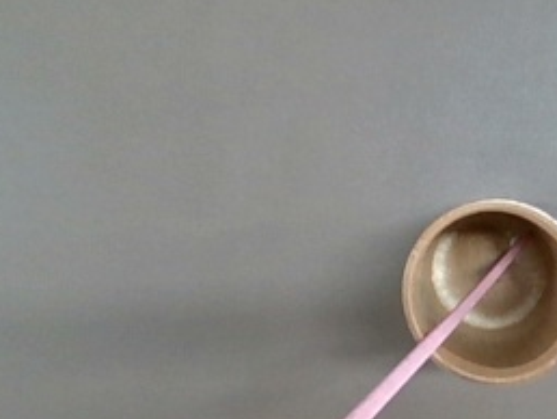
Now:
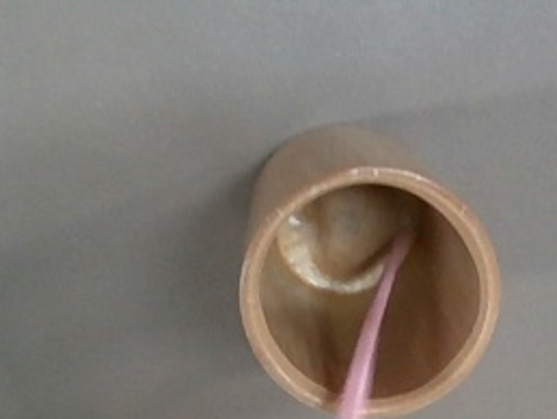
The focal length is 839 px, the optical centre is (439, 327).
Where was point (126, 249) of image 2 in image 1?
[335, 239]
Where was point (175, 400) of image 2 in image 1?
[330, 366]
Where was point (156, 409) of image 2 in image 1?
[314, 369]
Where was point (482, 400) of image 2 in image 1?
out of view
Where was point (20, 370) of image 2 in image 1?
[228, 308]
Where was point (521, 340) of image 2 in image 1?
out of view
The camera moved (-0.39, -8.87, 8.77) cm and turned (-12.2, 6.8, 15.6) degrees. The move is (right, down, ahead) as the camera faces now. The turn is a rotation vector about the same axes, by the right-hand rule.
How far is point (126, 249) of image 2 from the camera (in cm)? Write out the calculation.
In image 1: (335, 239)
Lens distortion: small
Without the rotation = (335, 239) rotated by (12.2, -6.8, -15.6) degrees = (179, 97)
Parallax in y = 97 − 249 = -152 px
Pixels from centre = 97 − 327 = -230 px
Depth = (focal length × move down − pixels from centre × move ahead) ÷ parallax = (839 × (-8.87) − (-230) × 8.77) ÷ (-152) = (-7441.93 − (-2017.1)) ÷ (-152) = -5424.83 ÷ (-152) = 35.7 cm
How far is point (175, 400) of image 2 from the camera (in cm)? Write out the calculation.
In image 1: (330, 366)
Lens distortion: small
Without the rotation = (330, 366) rotated by (12.2, -6.8, -15.6) degrees = (216, 230)
Parallax in y = 230 − 400 = -170 px
Pixels from centre = 230 − 327 = -97 px
Depth = (focal length × move down − pixels from centre × move ahead) ÷ parallax = (839 × (-8.87) − (-97) × 8.77) ÷ (-170) = (-7441.93 − (-850.69)) ÷ (-170) = -6591.24 ÷ (-170) = 38.8 cm
